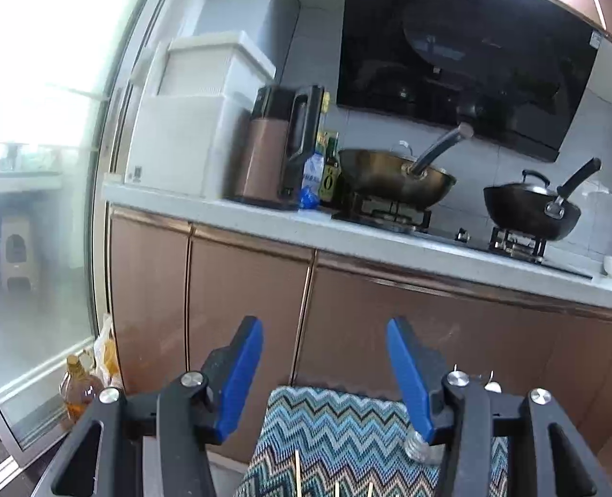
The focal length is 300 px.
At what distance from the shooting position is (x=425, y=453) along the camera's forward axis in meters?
0.37

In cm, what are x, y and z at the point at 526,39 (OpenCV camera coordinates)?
(63.9, -62.6, 51.8)

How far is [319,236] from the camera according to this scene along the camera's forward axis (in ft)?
1.69

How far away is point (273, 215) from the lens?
52.7cm

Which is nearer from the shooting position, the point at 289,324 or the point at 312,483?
the point at 312,483

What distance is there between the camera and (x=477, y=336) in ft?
1.62

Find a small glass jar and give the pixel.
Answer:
[418, 447]

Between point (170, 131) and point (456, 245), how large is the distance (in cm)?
63.7

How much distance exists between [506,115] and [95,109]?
136.4 centimetres

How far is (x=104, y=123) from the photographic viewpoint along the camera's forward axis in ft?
2.28

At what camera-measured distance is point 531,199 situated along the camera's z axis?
568mm

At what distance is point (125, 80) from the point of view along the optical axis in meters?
0.69

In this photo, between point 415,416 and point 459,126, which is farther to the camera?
point 459,126

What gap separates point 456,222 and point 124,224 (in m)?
1.07

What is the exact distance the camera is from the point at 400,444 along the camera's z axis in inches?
16.64

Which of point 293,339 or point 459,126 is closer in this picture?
point 459,126

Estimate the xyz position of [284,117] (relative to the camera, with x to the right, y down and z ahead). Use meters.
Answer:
(-0.046, -0.262, 0.551)
